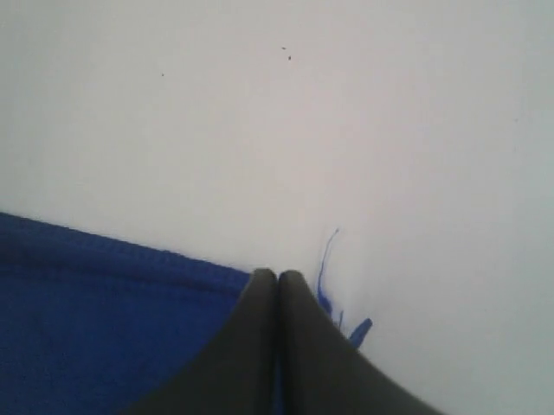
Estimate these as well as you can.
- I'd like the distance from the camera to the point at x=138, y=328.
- Roughly 16.9 cm
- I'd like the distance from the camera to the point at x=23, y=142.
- Roughly 20.3 cm
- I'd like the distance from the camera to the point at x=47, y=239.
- Roughly 18.4 cm
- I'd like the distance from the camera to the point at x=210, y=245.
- Roughly 18.1 cm
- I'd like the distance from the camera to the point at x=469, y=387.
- Roughly 15.7 cm
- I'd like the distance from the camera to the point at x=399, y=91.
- Roughly 20.2 cm
